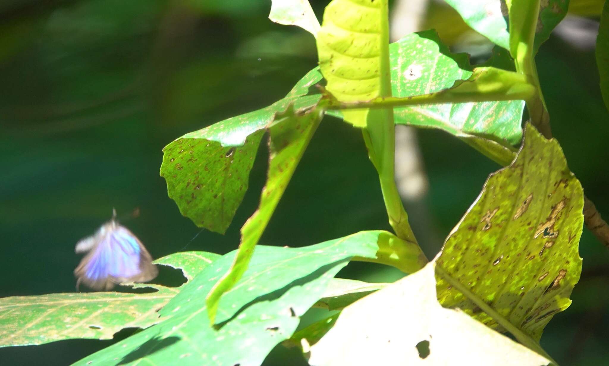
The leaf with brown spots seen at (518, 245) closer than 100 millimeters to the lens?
Nope
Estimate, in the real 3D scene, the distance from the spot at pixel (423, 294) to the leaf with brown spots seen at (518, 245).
I get 5.0 centimeters.
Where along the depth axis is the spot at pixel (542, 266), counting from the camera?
Roughly 24.4 centimeters.
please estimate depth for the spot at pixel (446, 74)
I'd estimate 31.5 centimeters.
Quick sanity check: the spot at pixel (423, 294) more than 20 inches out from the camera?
Nope
